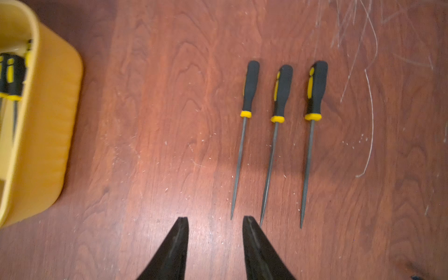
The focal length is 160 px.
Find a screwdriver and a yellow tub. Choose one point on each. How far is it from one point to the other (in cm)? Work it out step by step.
Screwdriver: pixel (282, 89), depth ≈ 17.6 cm
Yellow tub: pixel (33, 156), depth ≈ 17.2 cm
Difference across the image ≈ 28.4 cm
Depth difference = 17.6 − 17.2 = 0.4 cm
Total distance = √(difference across the image² + depth difference²) = √(28.4² + 0.4²) = 28.4 cm
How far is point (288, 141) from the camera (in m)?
0.186
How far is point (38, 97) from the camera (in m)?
0.169
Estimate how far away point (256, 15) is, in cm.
20.1
